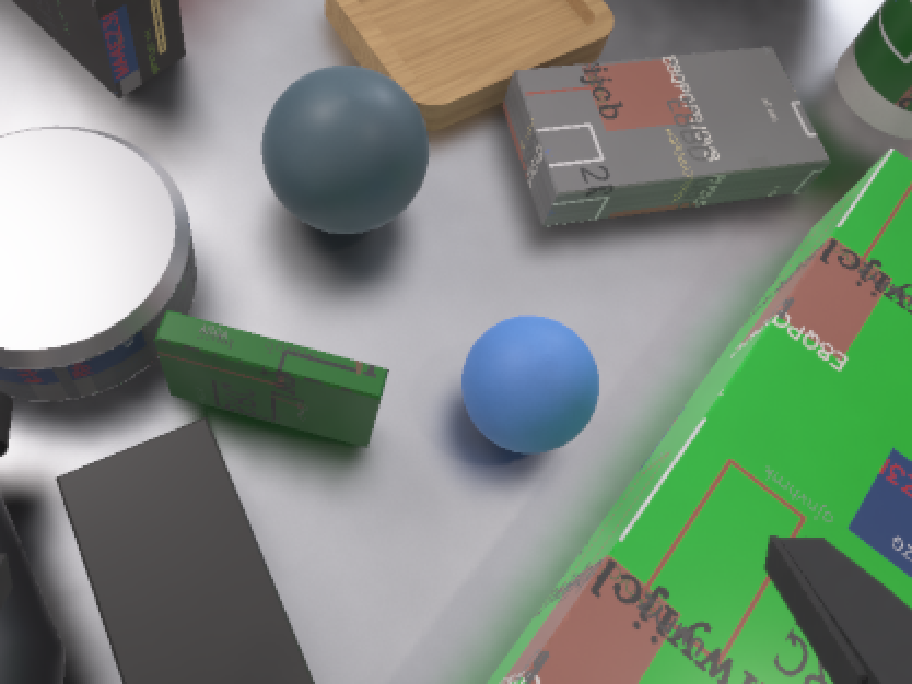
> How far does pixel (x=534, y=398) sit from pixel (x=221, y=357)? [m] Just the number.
0.090
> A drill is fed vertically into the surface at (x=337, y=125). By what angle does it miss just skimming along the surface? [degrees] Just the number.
68
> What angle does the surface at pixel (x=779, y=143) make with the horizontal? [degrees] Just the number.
0
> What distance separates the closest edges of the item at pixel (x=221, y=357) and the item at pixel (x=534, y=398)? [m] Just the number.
0.026
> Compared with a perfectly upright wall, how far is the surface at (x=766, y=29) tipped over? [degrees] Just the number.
90
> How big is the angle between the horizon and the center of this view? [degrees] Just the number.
64
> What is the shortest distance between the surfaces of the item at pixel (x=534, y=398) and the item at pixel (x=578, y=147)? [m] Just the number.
0.051
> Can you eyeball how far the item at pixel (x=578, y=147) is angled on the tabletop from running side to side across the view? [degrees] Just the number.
14
